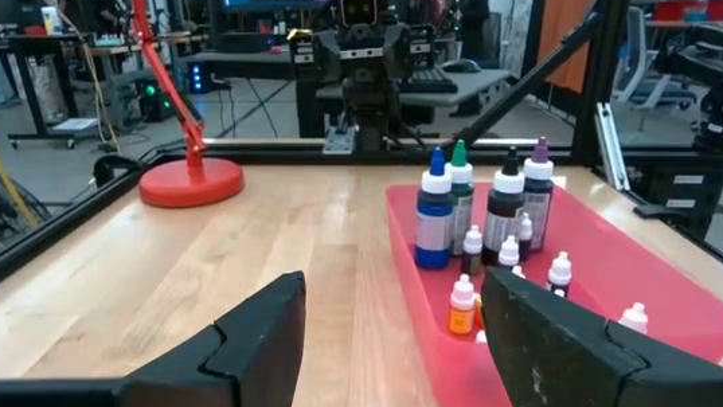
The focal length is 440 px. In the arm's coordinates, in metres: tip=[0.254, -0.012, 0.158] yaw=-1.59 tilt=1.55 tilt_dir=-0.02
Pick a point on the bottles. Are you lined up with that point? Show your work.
Bottles: pixel (505, 214)
Where the gripper would land if lowered straight down: below the picture
Error right in the picture ≈ 0.138 m
Error up in the picture ≈ 0.294 m
Picture right, in the arm's axes = (cos(yaw), sin(yaw)) = (cos(-1.59), sin(-1.59)) = (-0.019, -1.000)
Picture up, in the arm's axes = (-sin(yaw), cos(yaw)) = (1.000, -0.019)
Move = error right × picture right + error up × picture up = 0.138 × (-0.019, -1.000) + 0.294 × (1.000, -0.019) = (0.291, -0.144) m
Target = tip + move = (0.254, -0.012) + (0.291, -0.144) = (0.545, -0.156) m
Length of the move = √(0.291² + (-0.144)²) = 0.325 m
Lined up (within 0.02 m)? 0.325 ≥ 0.02, so no
